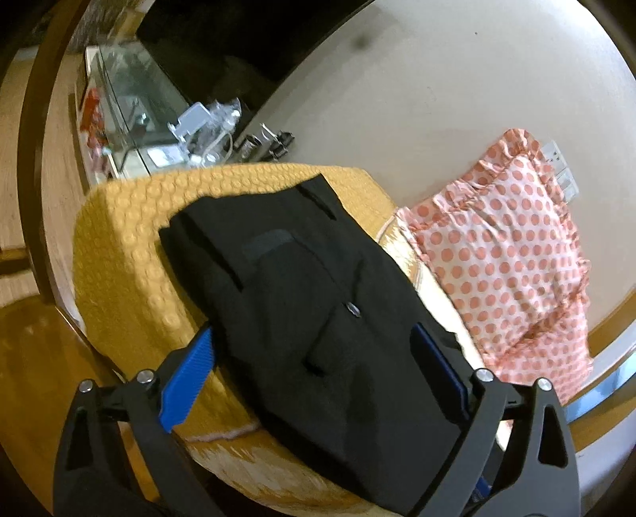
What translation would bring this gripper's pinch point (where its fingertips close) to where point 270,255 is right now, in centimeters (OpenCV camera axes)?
(-2.5, -3.8, 0.2)

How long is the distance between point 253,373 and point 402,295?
0.169 meters

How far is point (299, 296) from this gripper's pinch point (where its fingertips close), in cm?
1.8

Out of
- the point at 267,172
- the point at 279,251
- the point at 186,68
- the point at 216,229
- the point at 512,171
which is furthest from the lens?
the point at 186,68

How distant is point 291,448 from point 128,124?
0.842m

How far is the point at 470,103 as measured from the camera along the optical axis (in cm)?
44.0

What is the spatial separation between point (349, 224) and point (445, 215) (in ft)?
1.160

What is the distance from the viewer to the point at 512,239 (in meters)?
0.419

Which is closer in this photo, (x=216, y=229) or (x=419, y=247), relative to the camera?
(x=216, y=229)

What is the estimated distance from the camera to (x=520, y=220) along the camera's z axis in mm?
407

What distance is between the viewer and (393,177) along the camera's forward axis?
597 mm

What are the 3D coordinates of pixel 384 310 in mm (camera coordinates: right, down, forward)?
(55, 40, 190)

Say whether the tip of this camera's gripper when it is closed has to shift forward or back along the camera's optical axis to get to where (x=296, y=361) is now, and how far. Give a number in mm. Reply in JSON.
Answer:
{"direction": "back", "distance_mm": 21}

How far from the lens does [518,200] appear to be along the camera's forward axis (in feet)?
1.321

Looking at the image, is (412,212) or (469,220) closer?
(469,220)

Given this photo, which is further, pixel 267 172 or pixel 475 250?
pixel 475 250

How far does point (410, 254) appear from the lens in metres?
0.437

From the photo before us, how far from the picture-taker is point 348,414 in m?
0.110

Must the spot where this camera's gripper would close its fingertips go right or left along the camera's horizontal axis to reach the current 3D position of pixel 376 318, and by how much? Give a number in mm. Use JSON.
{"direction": "right", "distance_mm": 45}

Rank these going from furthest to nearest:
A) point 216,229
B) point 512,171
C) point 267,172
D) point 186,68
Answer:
1. point 186,68
2. point 512,171
3. point 267,172
4. point 216,229

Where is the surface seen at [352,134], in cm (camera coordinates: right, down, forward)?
(9.8, -34.4, 60.1)

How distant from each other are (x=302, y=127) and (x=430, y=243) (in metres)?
0.481

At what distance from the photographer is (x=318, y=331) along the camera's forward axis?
0.129m

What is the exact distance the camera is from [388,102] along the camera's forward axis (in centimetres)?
53.2

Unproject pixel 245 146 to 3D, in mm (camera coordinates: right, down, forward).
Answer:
(-195, -313, 601)

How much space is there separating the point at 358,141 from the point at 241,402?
0.654 metres
